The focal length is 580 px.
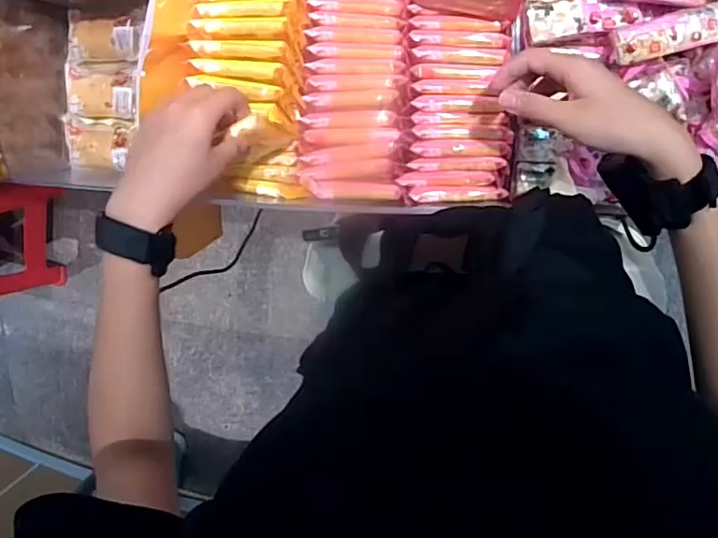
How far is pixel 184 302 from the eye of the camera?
1.511 metres

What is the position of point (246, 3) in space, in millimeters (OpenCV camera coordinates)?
(-97, -223, 444)

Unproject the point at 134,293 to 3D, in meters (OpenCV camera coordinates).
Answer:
(-0.151, 0.021, 0.368)

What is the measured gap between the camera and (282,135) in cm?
48.8

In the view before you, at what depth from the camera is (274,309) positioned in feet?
4.844

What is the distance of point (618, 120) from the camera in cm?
32.9

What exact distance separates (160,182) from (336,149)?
19.8 centimetres

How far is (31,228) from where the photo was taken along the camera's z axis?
136.9cm

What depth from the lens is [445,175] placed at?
1.702 feet

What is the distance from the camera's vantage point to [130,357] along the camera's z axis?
375 mm

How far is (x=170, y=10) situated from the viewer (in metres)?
0.452

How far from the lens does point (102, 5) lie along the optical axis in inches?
26.28

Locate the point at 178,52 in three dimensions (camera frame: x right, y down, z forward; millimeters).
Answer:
(-161, -187, 463)
